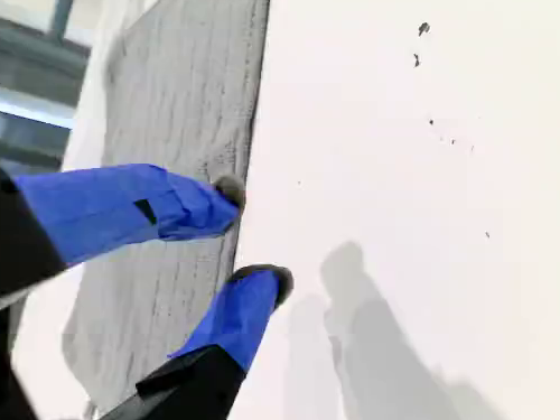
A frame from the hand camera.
Measured from the camera, the surface at [379, 104] is 149mm away.
The surface at [423, 389] sits 117mm from the camera.
Between the surface at [232, 262] and the surface at [444, 25], the greater distance from the camera belongs to the surface at [232, 262].
In this image, the depth of the surface at [385, 141] is roughly 144mm.
The estimated depth of the surface at [485, 402] from the camera is 103mm.
Looking through the camera, the surface at [316, 64] is about 183mm away.
